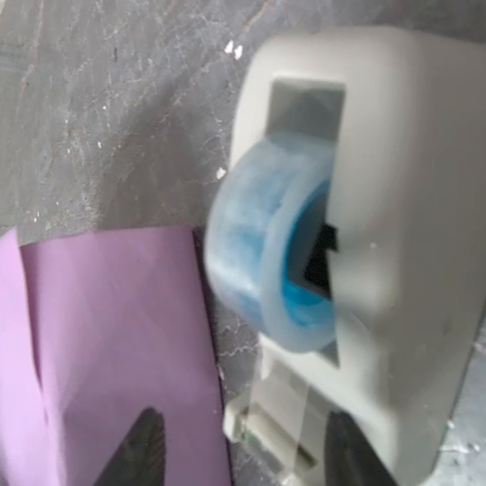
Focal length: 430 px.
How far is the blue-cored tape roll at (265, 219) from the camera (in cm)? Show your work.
Actual size: about 2.4 cm
Opposite edges: (204, 242), (313, 242)
Apparent size = 313 - 204 = 109 px
Depth = focal length * actual size / apparent size = 430 * 2.4 / 109 = 9.5 cm
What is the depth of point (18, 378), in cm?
18.5
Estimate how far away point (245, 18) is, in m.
0.186
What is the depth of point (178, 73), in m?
0.230
